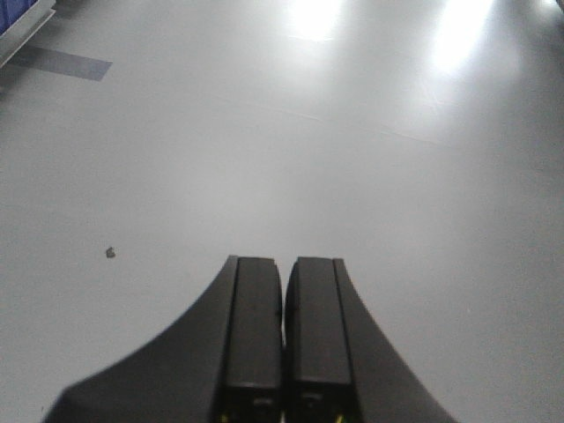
1. Which is further into the scene, pixel (x=393, y=232) or pixel (x=352, y=330)? Reply in plain English.
Out of pixel (x=393, y=232) and pixel (x=352, y=330), the one further from the camera is pixel (x=393, y=232).
2. farther from camera: pixel (x=275, y=139) than pixel (x=430, y=400)? Return a boolean.
true
3. Find the difference in distance from the camera, pixel (x=89, y=240) versus pixel (x=197, y=332). Reply in plain English.
Relative to the camera, pixel (x=89, y=240) is deeper than pixel (x=197, y=332) by 1.059 meters.
4. Distance from pixel (x=352, y=330) to pixel (x=275, y=139)? Reply in plain English.
The estimated distance from pixel (x=352, y=330) to pixel (x=275, y=139) is 1.438 meters.
5. what is distance between pixel (x=337, y=204) and pixel (x=89, y=240)
Reply in plain English.
The actual distance between pixel (x=337, y=204) and pixel (x=89, y=240) is close to 0.724 meters.
6. Does pixel (x=337, y=204) fall at a range of less than 2 meters from the camera? Return a boolean.
true
7. Not the pixel distance, the real one: how far is pixel (x=430, y=400) from pixel (x=197, y=332)? Reply in plain English.
The estimated distance from pixel (x=197, y=332) to pixel (x=430, y=400) is 0.042 meters.
